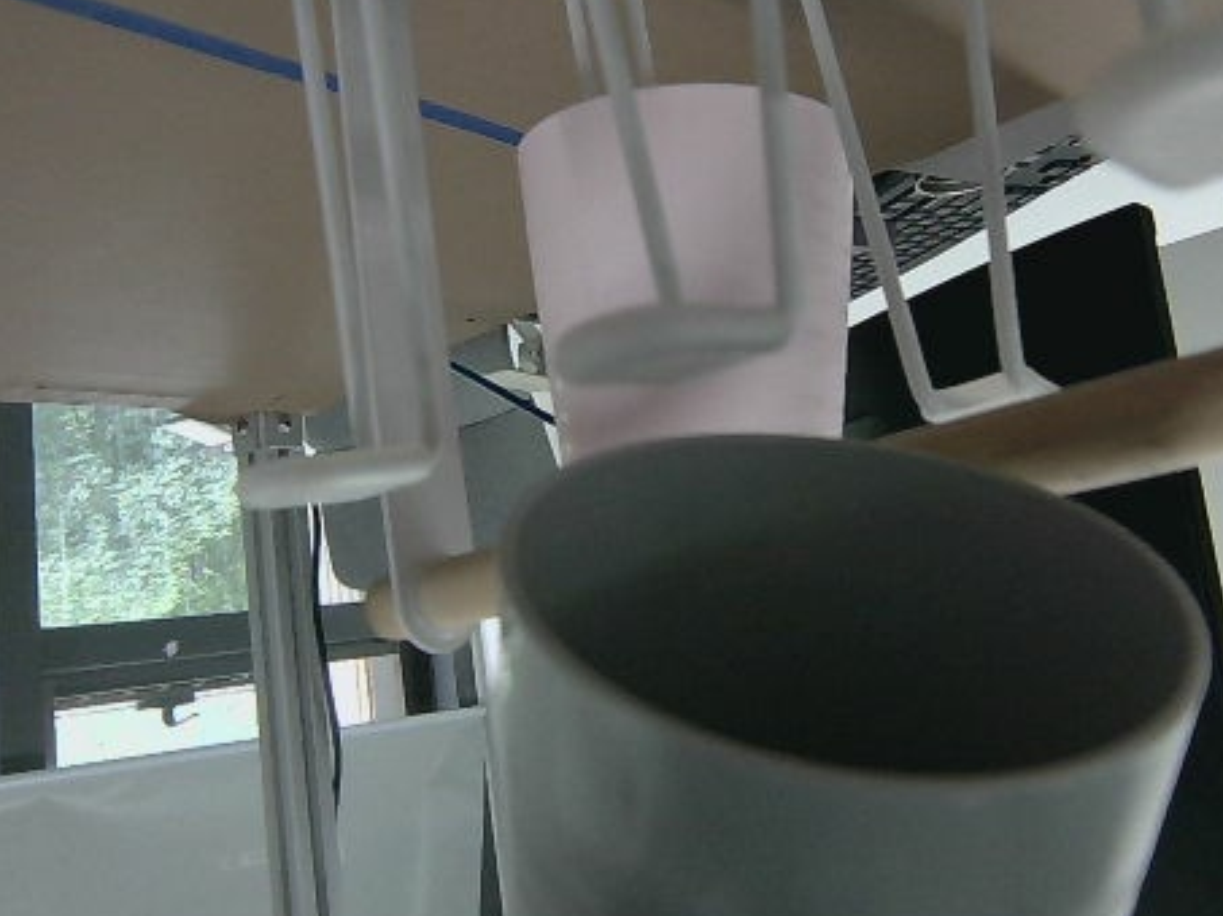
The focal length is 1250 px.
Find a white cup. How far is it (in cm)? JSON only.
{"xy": [846, 709], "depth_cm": 15.6}
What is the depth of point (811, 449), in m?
0.15
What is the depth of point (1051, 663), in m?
0.13
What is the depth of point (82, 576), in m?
2.04
